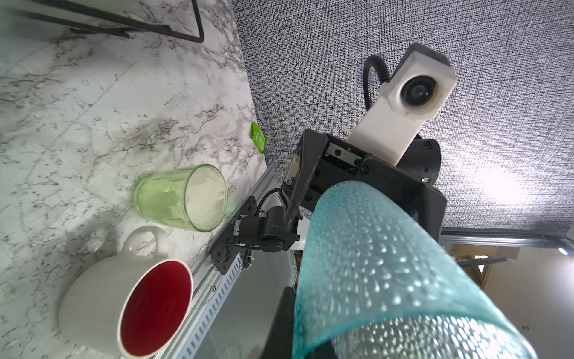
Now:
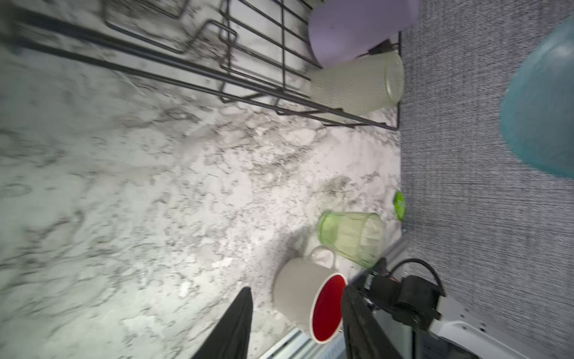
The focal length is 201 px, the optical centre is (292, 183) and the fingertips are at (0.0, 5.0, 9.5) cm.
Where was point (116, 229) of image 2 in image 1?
out of view
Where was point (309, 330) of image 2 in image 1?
[126, 352]
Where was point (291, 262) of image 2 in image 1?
[83, 274]
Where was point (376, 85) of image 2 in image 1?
out of view
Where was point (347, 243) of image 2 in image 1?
[173, 214]
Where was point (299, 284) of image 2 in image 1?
[97, 304]
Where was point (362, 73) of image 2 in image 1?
out of view
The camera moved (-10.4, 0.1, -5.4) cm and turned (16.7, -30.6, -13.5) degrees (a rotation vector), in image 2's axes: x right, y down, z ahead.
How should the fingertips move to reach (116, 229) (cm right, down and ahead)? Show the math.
In image 1: out of view, so can't triangulate
Depth by eye ≈ 17.6 cm
Right of the camera ≈ -15.5 cm
Down from the camera ≈ 3.8 cm
Offset = (right, down, depth) - fingertips = (-15.5, 3.8, 17.6) - (0.0, 5.0, 9.5) = (-15.5, -1.2, 8.1) cm
Between the fingers? no
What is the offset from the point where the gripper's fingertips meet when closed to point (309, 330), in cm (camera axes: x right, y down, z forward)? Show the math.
In image 1: (126, 352)
Lens distortion: small
Without the rotation = (126, 352) rotated by (-16.7, 30.6, 13.5) degrees = (204, 368)
Disparity in x = 204 - 309 = -105 px
Pixels from centre = 204 - 292 = -88 px
Depth = (focal length × move right - pixels from centre × move ahead) / disparity = (201 × (-10.4) - (-88) × (-5.4)) / (-105) = (-2090.4 - 475.2) / (-105) = -2565.6 / (-105) = 24.4 cm
Right of the camera ≈ 2.0 cm
Down from the camera ≈ 16.8 cm
Offset = (right, down, depth) - fingertips = (2.0, 16.8, 24.4) - (0.0, 5.0, 9.5) = (2.0, 11.8, 14.9) cm
Between the fingers? no
